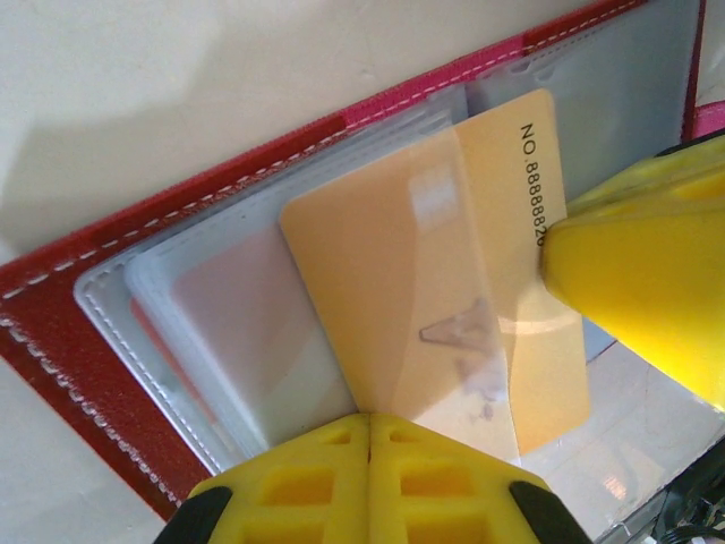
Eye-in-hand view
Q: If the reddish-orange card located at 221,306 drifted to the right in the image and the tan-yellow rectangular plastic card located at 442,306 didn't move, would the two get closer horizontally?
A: yes
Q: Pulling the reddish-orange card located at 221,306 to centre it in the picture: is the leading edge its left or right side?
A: right
